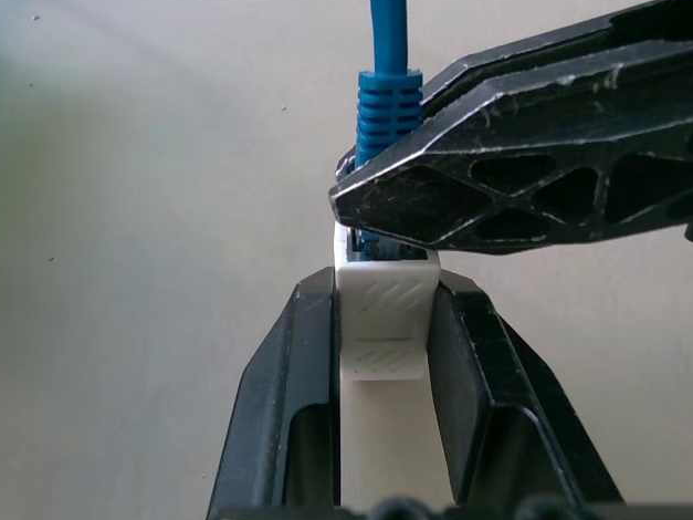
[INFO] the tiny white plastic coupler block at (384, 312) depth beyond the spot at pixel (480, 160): 2.7 centimetres
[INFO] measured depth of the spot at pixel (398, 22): 6.5 centimetres
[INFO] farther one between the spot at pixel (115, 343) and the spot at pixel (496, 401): the spot at pixel (115, 343)
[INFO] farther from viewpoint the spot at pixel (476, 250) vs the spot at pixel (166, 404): the spot at pixel (166, 404)
